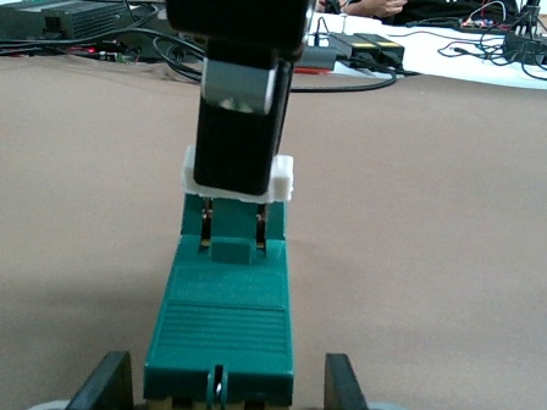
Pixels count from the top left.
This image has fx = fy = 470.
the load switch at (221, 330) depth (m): 0.146
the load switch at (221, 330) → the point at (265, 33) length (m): 0.088
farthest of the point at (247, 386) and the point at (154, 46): point at (154, 46)
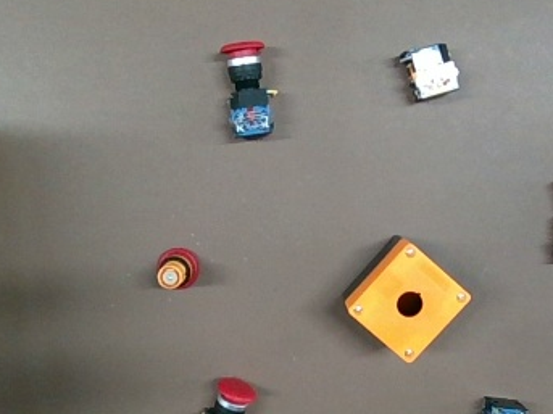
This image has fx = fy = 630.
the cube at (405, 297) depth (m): 0.523
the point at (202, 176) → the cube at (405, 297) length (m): 0.210
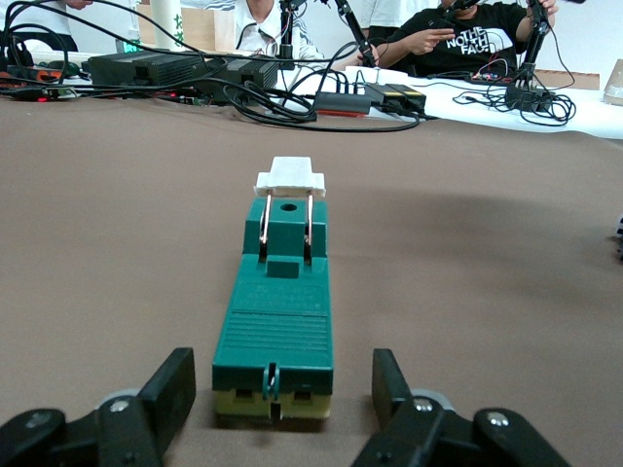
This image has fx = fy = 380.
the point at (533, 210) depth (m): 0.333
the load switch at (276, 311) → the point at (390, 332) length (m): 0.067
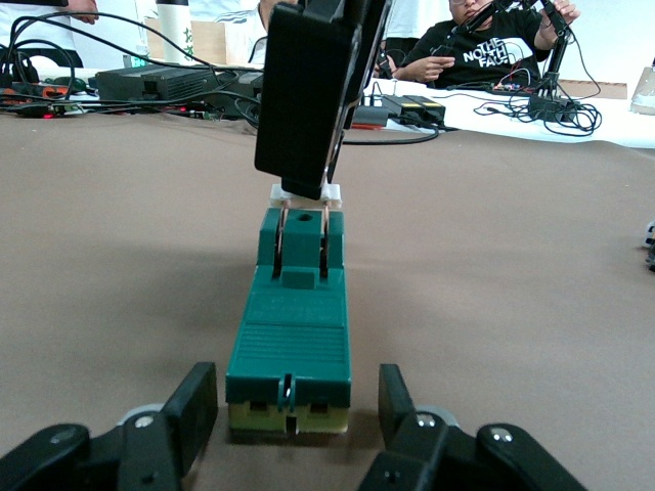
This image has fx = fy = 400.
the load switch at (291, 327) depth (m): 0.155
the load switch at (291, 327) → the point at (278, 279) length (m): 0.032
